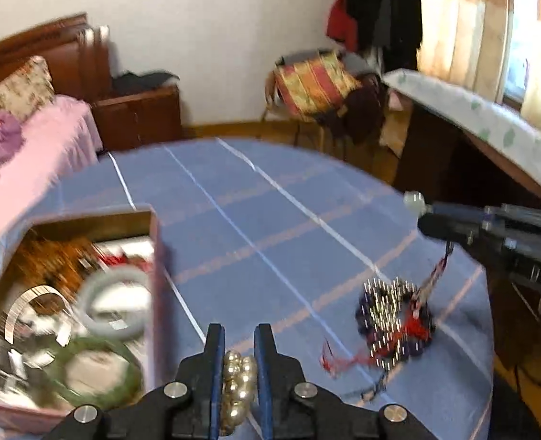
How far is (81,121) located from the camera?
120.7cm

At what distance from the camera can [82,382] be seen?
0.502ft

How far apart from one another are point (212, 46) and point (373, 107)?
1.245 meters

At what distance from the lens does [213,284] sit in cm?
25.6

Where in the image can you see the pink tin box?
(157,291)

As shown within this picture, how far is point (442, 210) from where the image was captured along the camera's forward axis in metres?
0.181

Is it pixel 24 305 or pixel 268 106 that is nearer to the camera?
pixel 24 305

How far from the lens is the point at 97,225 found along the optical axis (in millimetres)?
257

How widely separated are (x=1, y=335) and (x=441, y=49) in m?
2.341

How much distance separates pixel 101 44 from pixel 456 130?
1.882 metres

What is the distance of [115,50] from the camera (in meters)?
1.553

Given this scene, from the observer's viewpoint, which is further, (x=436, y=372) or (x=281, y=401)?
(x=436, y=372)

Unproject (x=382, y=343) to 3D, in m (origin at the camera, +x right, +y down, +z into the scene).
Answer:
(0.092, 0.095, 0.210)

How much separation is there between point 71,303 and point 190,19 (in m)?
2.099

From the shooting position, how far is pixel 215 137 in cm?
214.9

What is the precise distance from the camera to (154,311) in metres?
0.179

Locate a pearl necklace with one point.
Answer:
(236,384)

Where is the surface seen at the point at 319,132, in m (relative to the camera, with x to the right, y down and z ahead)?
(0.246, -0.433, 1.402)

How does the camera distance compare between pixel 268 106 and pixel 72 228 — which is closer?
pixel 72 228
